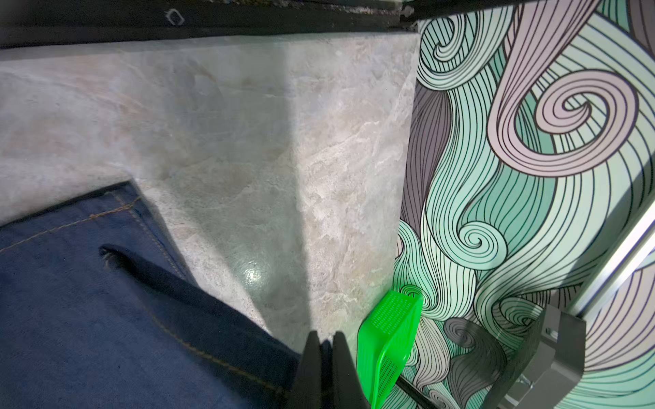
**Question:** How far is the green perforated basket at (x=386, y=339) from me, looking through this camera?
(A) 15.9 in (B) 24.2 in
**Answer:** (B)

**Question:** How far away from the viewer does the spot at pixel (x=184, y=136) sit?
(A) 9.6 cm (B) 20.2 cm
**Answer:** (B)

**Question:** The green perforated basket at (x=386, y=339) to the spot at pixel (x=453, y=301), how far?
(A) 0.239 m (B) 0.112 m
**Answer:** (A)

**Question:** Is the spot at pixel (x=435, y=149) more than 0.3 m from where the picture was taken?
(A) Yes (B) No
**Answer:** (A)

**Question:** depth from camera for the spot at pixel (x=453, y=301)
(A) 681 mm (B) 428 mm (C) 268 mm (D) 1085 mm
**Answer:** (A)

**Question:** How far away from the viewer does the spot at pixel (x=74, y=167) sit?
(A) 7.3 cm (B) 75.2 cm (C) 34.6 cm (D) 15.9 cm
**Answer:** (D)

